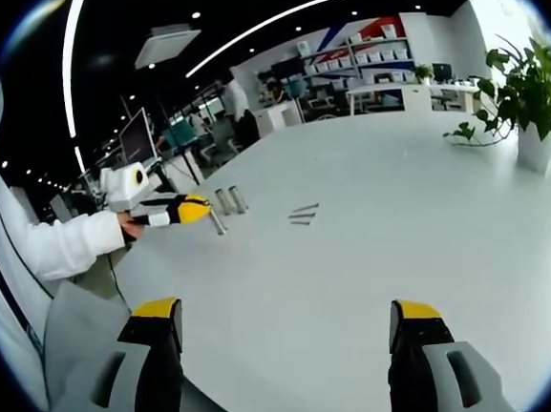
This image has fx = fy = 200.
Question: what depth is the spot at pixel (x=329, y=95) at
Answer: ~417.5 centimetres

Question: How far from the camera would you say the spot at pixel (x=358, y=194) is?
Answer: ~36.5 centimetres

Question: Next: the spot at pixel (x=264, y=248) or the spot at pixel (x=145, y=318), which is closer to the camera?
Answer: The spot at pixel (x=145, y=318)

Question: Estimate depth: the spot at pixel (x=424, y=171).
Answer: ~34.5 centimetres

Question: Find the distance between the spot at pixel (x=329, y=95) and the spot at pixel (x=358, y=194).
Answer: ~474.3 centimetres

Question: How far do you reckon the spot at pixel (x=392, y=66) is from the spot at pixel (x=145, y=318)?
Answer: ~538.4 centimetres

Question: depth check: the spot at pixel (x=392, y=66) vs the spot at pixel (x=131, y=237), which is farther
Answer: The spot at pixel (x=392, y=66)

